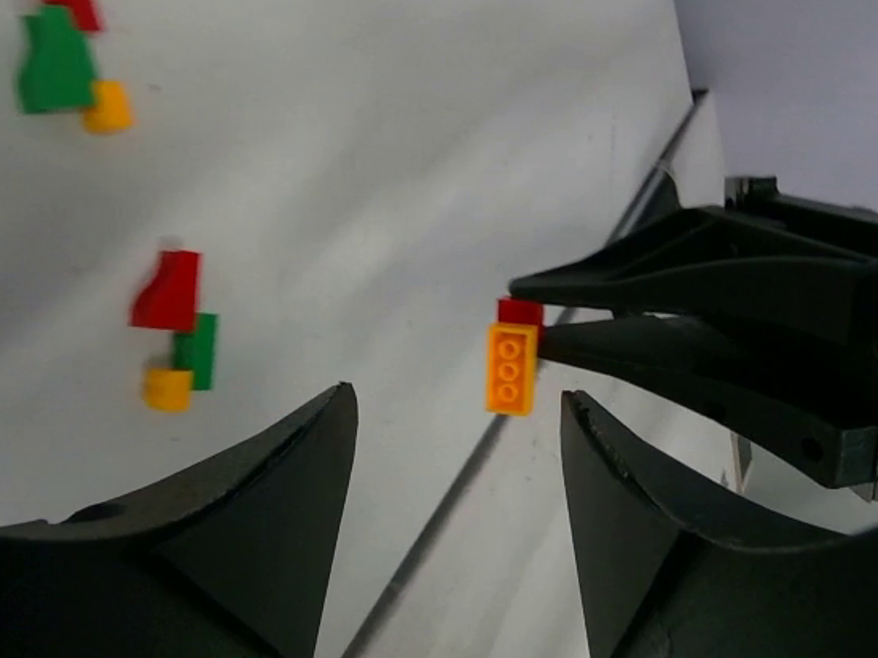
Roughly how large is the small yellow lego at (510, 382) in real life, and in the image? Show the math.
True size: about 3.3 cm
Opposite edges: (509, 415), (514, 324)
Apparent size = sqrt((514 - 509)^2 + (415 - 324)^2) = 91 px
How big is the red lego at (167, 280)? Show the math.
True size: about 3.1 cm
Opposite edges: (162, 328), (171, 250)
Apparent size = sqrt((171 - 162)^2 + (328 - 250)^2) = 79 px
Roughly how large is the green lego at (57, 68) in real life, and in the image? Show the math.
True size: about 3.4 cm
Opposite edges: (57, 5), (57, 110)
Apparent size = 110 - 5 = 105 px
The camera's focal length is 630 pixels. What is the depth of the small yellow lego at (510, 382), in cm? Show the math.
Depth = focal length * true size / apparent size = 630 * 3.3 / 91 = 22.8 cm
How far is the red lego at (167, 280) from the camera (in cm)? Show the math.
Depth = focal length * true size / apparent size = 630 * 3.1 / 79 = 24.7 cm
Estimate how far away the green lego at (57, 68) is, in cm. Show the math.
Depth = focal length * true size / apparent size = 630 * 3.4 / 105 = 20.4 cm
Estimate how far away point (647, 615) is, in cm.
7.4
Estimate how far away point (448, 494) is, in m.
0.409
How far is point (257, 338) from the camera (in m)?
0.288
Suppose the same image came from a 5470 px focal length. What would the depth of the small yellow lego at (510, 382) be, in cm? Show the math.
Depth = focal length * true size / apparent size = 5470 * 3.3 / 91 = 198.4 cm
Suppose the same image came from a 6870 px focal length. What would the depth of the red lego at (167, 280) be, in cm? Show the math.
Depth = focal length * true size / apparent size = 6870 * 3.1 / 79 = 269.6 cm
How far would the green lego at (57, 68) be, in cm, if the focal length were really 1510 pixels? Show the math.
Depth = focal length * true size / apparent size = 1510 * 3.4 / 105 = 48.9 cm
